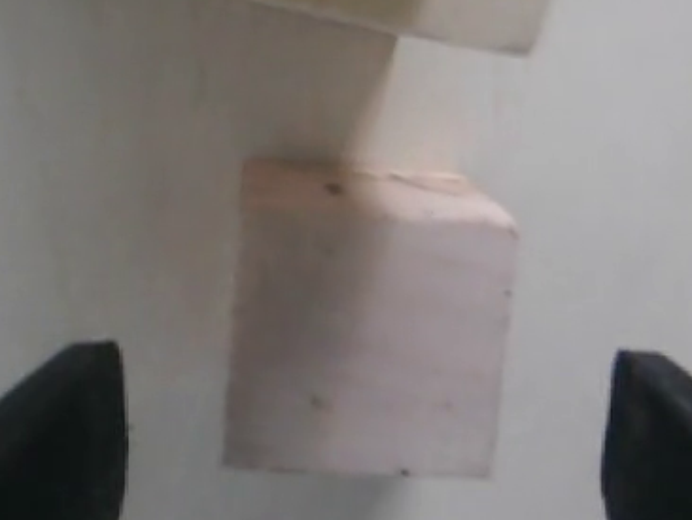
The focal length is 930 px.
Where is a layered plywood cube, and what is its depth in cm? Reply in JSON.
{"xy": [377, 275], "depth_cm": 13.1}
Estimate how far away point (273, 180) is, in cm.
15.0
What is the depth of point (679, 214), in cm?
17.6
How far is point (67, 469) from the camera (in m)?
0.098
